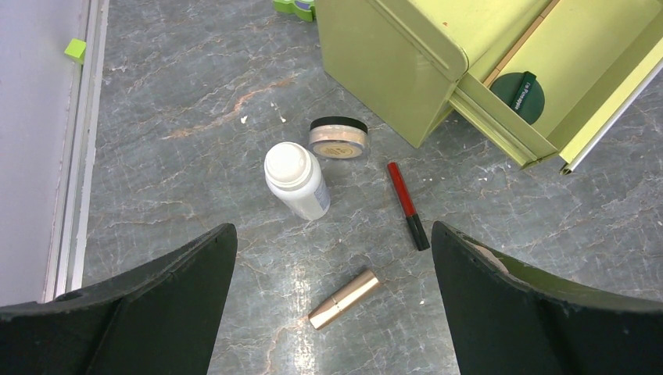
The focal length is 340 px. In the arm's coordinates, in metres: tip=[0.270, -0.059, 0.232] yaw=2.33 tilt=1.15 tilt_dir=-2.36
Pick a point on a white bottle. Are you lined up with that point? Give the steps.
White bottle: at (293, 173)
Where the gripper would land if it went straight down: (345, 259)
Offset right in the image ~ -0.032 m
Offset up in the image ~ 0.049 m
Image right, in the arm's axes = (cos(yaw), sin(yaw)) = (cos(2.33), sin(2.33)) = (-0.688, 0.725)
Image up, in the arm's axes = (-sin(yaw), cos(yaw)) = (-0.725, -0.688)
Move = offset right * image right + offset up * image up = -0.032 * (-0.688, 0.725) + 0.049 * (-0.725, -0.688) = (-0.014, -0.057) m
Goal = tip + move = (0.270, -0.059) + (-0.014, -0.057) = (0.256, -0.116) m
Distance to move = sqrt((-0.014)**2 + (-0.057)**2) = 0.059 m
Lined up (within 0.02 m)? 0.059 >= 0.02, so no
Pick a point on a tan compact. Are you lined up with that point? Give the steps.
Tan compact: at (339, 133)
Where the gripper would land if it went straight down: (345, 259)
Offset right in the image ~ -0.002 m
Offset up in the image ~ 0.117 m
Image right, in the arm's axes = (cos(yaw), sin(yaw)) = (cos(2.33), sin(2.33)) = (-0.688, 0.725)
Image up, in the arm's axes = (-sin(yaw), cos(yaw)) = (-0.725, -0.688)
Move = offset right * image right + offset up * image up = -0.002 * (-0.688, 0.725) + 0.117 * (-0.725, -0.688) = (-0.083, -0.082) m
Goal = tip + move = (0.270, -0.059) + (-0.083, -0.082) = (0.187, -0.141) m
Distance to move = sqrt((-0.083)**2 + (-0.082)**2) = 0.117 m
Lined up (within 0.02 m)? 0.117 >= 0.02, so no
